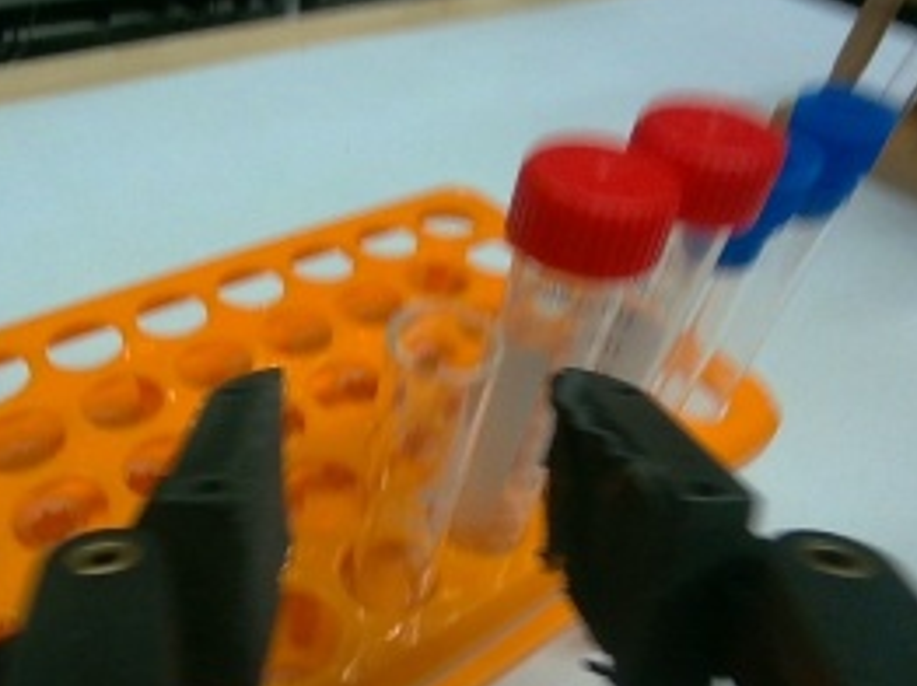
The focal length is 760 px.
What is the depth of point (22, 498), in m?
0.149
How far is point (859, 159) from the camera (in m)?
0.129
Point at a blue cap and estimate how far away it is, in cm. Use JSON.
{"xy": [848, 120], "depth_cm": 12.8}
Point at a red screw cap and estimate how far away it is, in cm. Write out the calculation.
Pixel: (593, 204)
Opposite edges: (519, 184), (665, 233)
Apparent span = √((665 − 519)² + (233 − 184)²) = 154 px
Physical span ≈ 1.9 cm
Depth = focal length × physical span / apparent span = 760 × 1.9 / 154 = 9.4 cm
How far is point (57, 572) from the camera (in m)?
0.070
